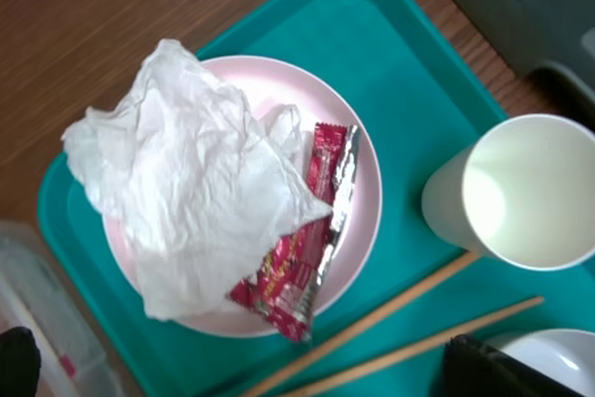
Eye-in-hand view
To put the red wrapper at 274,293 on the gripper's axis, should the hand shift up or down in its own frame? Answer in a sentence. For pointing at the red wrapper at 274,293, the required vertical shift in the gripper frame is down.
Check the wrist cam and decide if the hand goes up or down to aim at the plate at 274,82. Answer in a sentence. For the jaws to point directly at the plate at 274,82, the camera frame direction is up.
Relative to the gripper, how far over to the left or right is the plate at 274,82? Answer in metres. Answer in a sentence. Lining my fingers up with the plate at 274,82 takes a sideways move of 0.022 m to the right.
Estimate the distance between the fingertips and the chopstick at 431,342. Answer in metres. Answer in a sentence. The Euclidean distance from the gripper fingertips to the chopstick at 431,342 is 0.236 m.
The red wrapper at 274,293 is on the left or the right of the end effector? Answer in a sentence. The lateral correction needed for the red wrapper at 274,293 is to the right.
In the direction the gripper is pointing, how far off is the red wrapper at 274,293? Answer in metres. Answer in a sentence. Along the tool axis, the red wrapper at 274,293 sits beyond the tool tip by 0.152 m.
